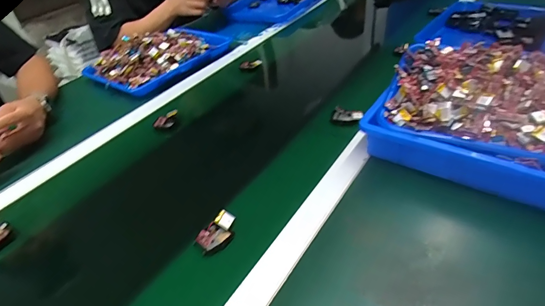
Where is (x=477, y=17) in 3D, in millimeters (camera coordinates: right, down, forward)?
(520, -344, 899)

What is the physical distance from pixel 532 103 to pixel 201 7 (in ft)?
2.696

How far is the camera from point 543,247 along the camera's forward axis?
17.13 inches

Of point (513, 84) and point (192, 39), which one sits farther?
point (192, 39)

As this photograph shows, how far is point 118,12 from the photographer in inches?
41.36

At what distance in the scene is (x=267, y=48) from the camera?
2.422m

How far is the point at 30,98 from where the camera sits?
26.43 inches

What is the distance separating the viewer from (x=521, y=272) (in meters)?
0.417

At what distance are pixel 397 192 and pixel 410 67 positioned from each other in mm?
237

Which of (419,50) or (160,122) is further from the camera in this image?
(160,122)

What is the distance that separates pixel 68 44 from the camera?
6.651 ft

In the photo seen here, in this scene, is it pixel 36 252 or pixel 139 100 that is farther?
pixel 36 252

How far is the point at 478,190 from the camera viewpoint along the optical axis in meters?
0.484

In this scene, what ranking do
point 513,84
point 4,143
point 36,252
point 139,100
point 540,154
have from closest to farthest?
point 540,154
point 513,84
point 4,143
point 139,100
point 36,252

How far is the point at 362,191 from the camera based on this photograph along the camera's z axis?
50.5cm

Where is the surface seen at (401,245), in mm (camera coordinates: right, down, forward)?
(178, 128, 491)

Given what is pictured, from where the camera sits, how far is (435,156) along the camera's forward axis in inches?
19.09

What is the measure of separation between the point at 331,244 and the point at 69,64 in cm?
214.2

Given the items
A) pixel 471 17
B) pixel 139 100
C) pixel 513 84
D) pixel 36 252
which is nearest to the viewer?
pixel 513 84

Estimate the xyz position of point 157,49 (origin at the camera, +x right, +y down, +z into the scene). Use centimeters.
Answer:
(-27.9, -25.2, 86.2)

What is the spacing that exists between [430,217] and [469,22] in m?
0.658

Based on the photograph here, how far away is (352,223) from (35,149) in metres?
0.640

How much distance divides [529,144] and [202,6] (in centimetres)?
85.1
